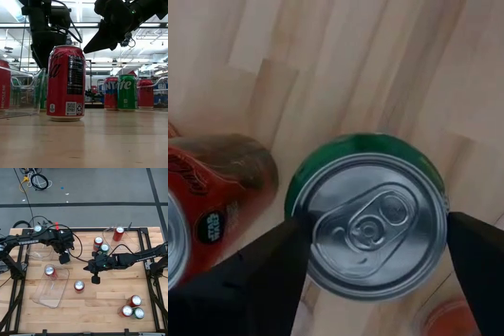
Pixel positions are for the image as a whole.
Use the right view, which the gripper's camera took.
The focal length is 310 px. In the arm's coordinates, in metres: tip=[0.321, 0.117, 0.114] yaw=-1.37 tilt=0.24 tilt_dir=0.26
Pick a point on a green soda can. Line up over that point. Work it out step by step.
Green soda can: pixel (367, 228)
Going straight down, the gripper lands at: (375, 227)
Offset right in the picture ~ -0.002 m
Offset up in the picture ~ 0.000 m
Picture right, in the arm's axes = (cos(yaw), sin(yaw)) = (cos(-1.37), sin(-1.37)) = (0.199, -0.980)
Picture up, in the arm's axes = (-sin(yaw), cos(yaw)) = (0.980, 0.199)
Move = offset right * picture right + offset up * picture up = -0.002 * (0.199, -0.980) + 0.000 * (0.980, 0.199) = (0.000, 0.002) m
Target = tip + move = (0.321, 0.117) + (0.000, 0.002) = (0.321, 0.119) m
Length of the move = sqrt(0.000**2 + 0.002**2) = 0.002 m
Lined up before the move (within 0.02 m)? 0.002 < 0.02, so yes
